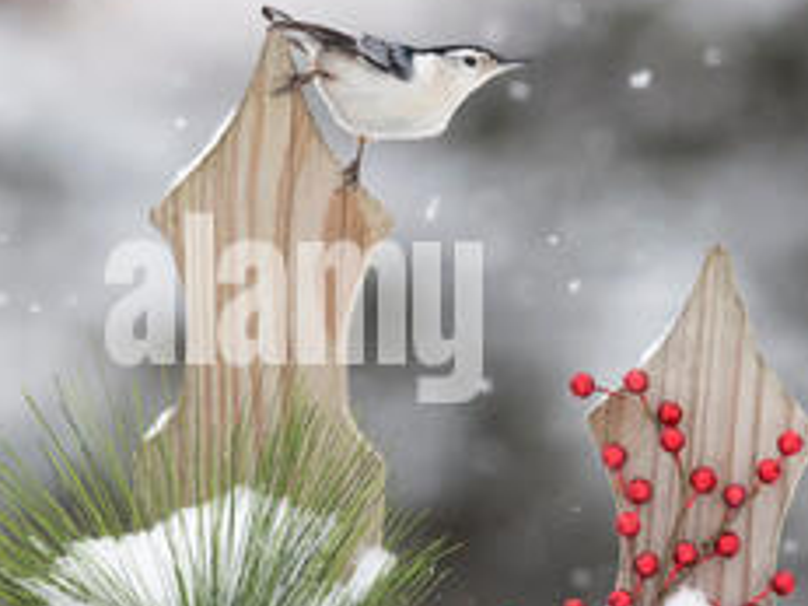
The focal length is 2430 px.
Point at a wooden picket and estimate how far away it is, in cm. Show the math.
Position in the image: (292, 303)
Endpoints: (260, 436), (278, 33)
Size in the image = √((278 - 260)² + (436 - 33)²) = 403 px
Actual size ≈ 21.5 cm
Distance = focal length × actual size / size in the image = 2430 × 21.5 / 403 = 129.6 cm
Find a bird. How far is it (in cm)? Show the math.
Position in the image: (386, 82)
Endpoints: (295, 71), (519, 68)
Size in the image = √((519 - 295)² + (71 - 68)²) = 224 px
Actual size ≈ 12.1 cm
Distance = focal length × actual size / size in the image = 2430 × 12.1 / 224 = 131.3 cm
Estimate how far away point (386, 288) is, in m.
1.548
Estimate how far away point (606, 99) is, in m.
1.534
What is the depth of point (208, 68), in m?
1.522
